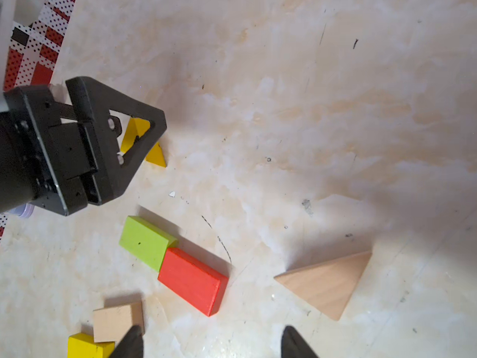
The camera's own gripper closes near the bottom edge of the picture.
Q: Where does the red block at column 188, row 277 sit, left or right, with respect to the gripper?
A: Left
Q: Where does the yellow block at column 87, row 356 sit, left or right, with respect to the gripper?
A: Left
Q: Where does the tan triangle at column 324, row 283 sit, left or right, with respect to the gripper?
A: Right
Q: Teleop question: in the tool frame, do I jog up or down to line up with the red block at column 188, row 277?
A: Down
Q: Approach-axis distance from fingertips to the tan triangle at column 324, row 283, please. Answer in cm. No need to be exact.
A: Approx. 5 cm
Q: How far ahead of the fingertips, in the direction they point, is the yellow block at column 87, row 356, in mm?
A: Approx. 105 mm
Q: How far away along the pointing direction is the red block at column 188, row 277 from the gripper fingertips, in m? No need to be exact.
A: Approx. 0.10 m
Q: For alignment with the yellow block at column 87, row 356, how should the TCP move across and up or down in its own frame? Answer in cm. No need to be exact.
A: 12 cm left, 17 cm down
